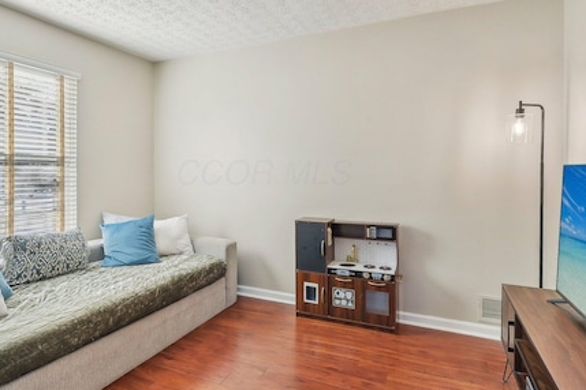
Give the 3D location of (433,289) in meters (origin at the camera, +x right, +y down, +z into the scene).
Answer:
(1.21, 0.81, 3.30)

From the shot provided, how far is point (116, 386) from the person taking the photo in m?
2.31

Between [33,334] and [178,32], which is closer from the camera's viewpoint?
[33,334]

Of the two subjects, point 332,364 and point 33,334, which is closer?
point 33,334

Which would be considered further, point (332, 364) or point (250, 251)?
point (250, 251)

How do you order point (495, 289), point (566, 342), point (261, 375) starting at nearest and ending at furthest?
point (566, 342) < point (261, 375) < point (495, 289)

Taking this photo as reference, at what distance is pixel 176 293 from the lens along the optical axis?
9.36 ft

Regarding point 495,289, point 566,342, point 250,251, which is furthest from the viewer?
point 250,251

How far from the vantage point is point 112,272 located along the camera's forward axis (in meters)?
2.95

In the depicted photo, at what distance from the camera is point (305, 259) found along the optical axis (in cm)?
342

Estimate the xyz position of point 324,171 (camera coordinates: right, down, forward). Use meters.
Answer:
(0.29, -0.25, 3.58)

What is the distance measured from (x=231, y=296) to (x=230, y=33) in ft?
8.63

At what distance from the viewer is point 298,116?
3.62 m

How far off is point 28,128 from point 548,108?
14.0 ft

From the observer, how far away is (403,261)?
337 cm

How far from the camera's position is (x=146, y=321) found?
259 centimetres

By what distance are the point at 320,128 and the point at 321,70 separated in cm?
58

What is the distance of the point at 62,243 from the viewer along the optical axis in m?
2.88

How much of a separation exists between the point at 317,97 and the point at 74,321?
2737mm

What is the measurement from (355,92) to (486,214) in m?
1.54

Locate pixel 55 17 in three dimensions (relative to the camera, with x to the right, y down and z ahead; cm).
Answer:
(-207, -155, 283)

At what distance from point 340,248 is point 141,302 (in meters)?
1.88

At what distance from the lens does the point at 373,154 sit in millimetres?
3401
